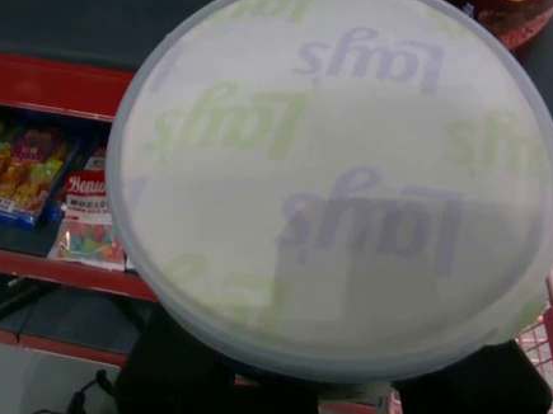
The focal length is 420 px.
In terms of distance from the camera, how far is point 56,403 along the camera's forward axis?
1021mm

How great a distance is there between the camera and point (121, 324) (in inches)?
39.42

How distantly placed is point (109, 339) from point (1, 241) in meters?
0.409

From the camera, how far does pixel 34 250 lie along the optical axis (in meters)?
0.669

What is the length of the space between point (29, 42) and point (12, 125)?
0.534 metres

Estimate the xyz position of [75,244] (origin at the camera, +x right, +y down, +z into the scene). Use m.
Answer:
(-0.324, 0.061, 0.668)

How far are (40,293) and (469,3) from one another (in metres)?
1.085

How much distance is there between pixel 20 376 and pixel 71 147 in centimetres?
67.2

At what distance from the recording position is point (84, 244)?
2.189 feet

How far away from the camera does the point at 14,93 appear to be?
32.7 centimetres

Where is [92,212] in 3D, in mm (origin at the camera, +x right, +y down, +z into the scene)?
(-301, 10, 676)

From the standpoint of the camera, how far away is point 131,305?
3.362ft

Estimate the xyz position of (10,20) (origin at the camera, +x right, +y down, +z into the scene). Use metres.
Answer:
(-0.216, -0.151, 0.334)

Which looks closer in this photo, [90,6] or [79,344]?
[90,6]

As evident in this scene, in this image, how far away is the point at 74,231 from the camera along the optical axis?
2.205 ft

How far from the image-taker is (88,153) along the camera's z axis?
75.5 cm

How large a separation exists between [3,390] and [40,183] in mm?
652

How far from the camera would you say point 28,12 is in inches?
13.50

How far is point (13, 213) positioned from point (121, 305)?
420 millimetres
